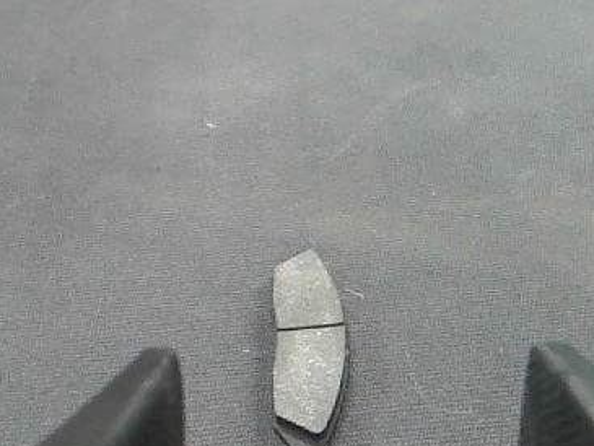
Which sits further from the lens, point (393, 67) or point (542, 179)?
point (393, 67)
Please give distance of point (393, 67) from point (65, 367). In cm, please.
28.5
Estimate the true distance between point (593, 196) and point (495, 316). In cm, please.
10.7
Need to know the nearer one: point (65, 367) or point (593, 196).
point (65, 367)
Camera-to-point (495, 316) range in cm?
39.4
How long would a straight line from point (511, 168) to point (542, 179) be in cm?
1.9
